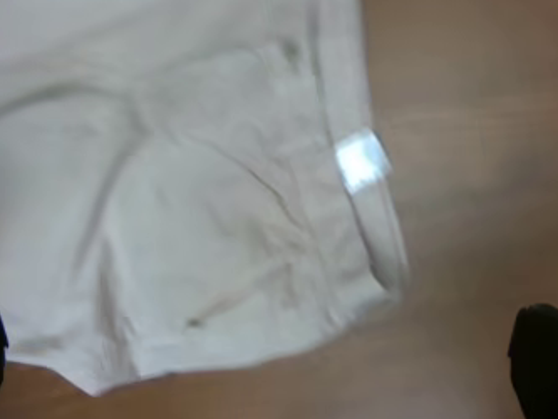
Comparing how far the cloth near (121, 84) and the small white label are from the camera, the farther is the cloth.
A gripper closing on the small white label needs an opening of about 4 cm.
